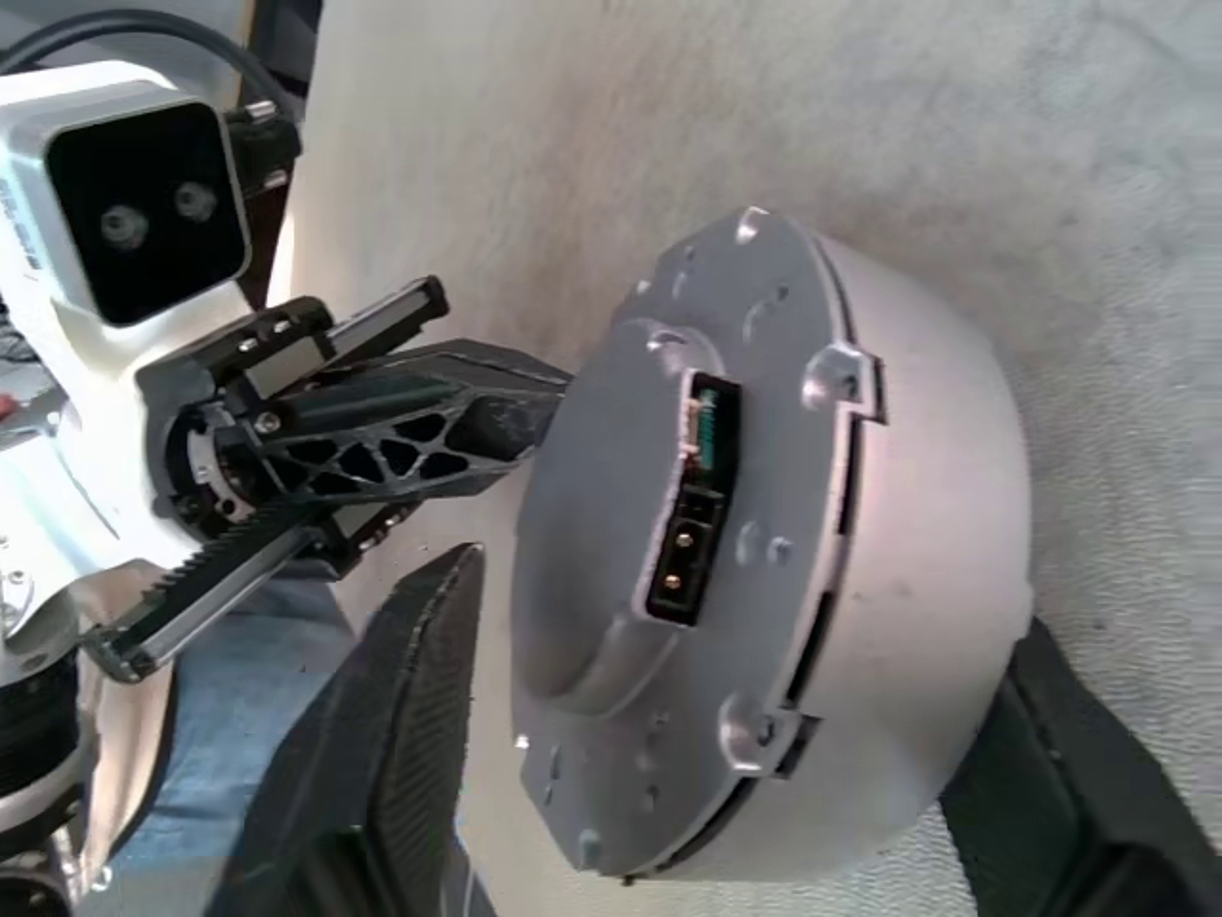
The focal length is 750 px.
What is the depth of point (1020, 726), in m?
0.07
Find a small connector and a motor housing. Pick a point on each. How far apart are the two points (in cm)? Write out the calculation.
Small connector: at (692, 501), depth ≈ 8.0 cm
Motor housing: at (764, 574), depth ≈ 7.1 cm
Difference across the image ≈ 0.9 cm
Depth difference = 8.0 − 7.1 = 0.9 cm
Straight-line distance = √(difference across the image² + depth difference²) = √(0.9² + 0.9²) = 1.3 cm
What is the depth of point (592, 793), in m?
0.10
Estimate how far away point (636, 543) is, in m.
0.09
